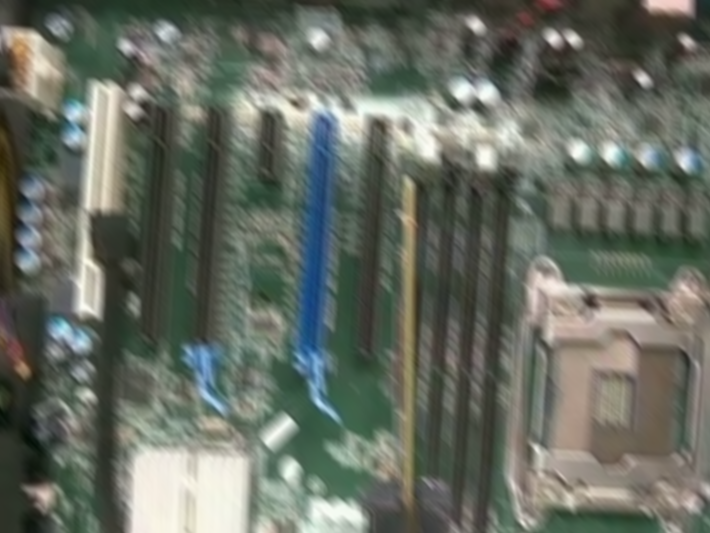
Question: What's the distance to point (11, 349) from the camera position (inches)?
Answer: That's 8.4 in.

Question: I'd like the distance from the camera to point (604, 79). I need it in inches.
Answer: Estimated at 10.2 in.

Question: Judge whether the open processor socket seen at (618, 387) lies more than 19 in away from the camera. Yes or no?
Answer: no

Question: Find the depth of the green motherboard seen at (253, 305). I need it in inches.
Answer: About 10.2 in from the camera.

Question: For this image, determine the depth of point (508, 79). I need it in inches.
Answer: Somewhere near 10.3 in.

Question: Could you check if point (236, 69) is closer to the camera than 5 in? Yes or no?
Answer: no

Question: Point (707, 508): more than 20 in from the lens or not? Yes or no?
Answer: no

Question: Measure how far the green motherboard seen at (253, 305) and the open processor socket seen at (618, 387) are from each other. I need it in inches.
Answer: It comes to 5.6 in.

